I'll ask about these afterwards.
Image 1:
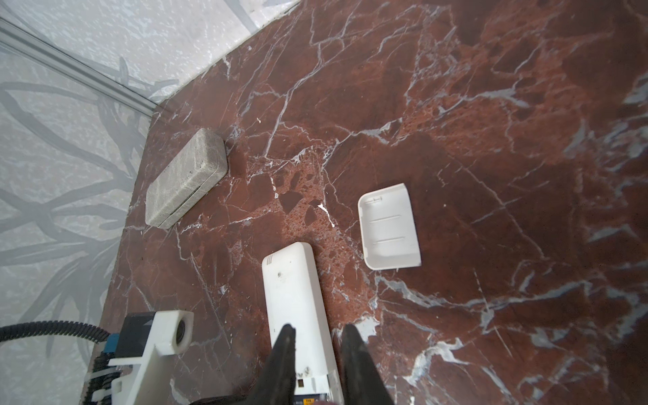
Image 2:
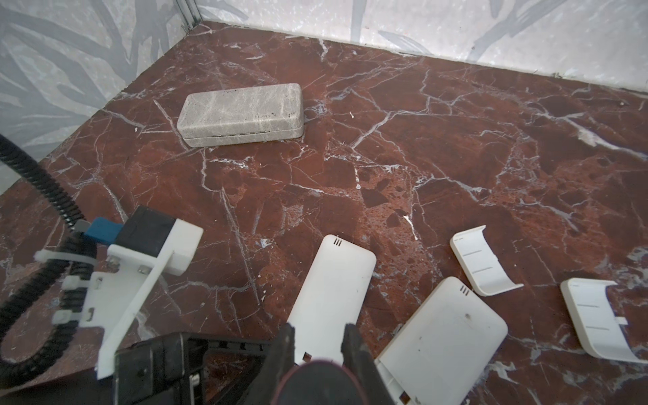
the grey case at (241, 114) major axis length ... 16.3 centimetres.
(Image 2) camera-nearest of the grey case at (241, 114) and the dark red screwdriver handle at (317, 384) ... The dark red screwdriver handle.
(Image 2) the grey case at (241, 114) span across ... 7.2 centimetres.
